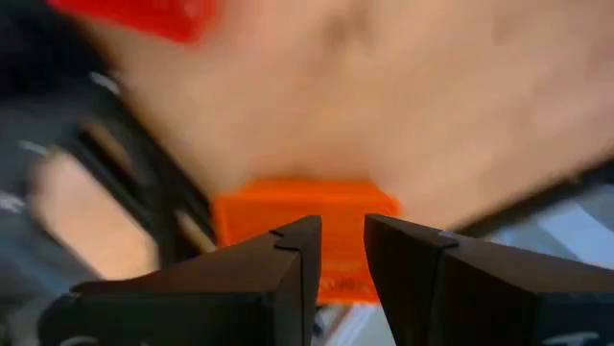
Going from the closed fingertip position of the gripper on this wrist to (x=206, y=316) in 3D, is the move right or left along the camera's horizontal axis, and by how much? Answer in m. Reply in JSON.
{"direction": "left", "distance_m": 0.022}

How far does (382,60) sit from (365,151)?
7.8 cm

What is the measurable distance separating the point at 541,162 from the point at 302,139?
0.23m

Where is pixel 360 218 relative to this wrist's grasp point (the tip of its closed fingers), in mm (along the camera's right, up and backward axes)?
(32, -15, -147)

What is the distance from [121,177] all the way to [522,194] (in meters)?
0.38

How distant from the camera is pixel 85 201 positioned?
28.8cm

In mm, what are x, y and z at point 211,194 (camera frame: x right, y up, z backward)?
(-94, -17, -298)

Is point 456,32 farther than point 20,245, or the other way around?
point 20,245

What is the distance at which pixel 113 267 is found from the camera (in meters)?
0.32

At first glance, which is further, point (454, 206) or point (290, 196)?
point (454, 206)

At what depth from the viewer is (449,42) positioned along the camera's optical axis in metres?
0.24

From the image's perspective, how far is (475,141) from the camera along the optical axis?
280mm

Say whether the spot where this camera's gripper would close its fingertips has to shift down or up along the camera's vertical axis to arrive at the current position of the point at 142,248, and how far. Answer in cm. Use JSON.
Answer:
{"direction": "down", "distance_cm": 5.3}

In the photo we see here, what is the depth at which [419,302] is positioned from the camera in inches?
2.63

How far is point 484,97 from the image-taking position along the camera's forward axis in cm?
26.2

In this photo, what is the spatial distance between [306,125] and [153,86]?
12.8cm

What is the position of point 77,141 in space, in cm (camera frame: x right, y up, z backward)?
(-19.4, 3.0, -25.7)

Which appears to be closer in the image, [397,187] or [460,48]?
[460,48]

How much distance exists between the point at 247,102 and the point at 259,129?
2.5cm

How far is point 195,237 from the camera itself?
0.994 feet

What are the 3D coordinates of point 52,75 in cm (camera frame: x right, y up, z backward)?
(-19.4, 7.7, -23.2)

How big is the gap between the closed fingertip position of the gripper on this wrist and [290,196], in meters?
0.14

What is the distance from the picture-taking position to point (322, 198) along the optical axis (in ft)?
0.82

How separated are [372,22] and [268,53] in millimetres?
83

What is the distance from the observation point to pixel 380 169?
0.951ft
